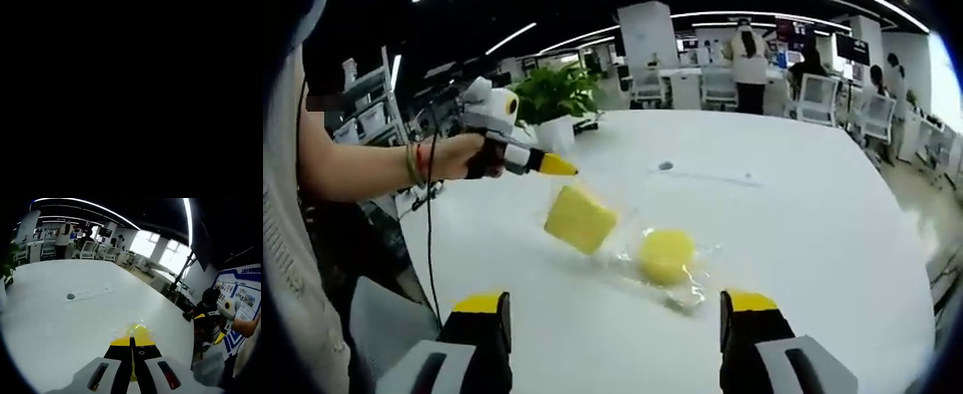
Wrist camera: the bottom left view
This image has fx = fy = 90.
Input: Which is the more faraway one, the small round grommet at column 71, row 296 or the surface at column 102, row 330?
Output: the small round grommet at column 71, row 296
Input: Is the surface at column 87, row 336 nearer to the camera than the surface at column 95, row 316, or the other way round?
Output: the surface at column 87, row 336
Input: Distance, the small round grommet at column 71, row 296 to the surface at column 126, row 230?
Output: 663.7 cm
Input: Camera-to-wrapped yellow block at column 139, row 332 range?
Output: 27.2 cm
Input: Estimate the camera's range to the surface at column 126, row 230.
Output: 492.7 cm
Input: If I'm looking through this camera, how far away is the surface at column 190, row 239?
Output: 207.3 cm
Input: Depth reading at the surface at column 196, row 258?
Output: 117.0 cm
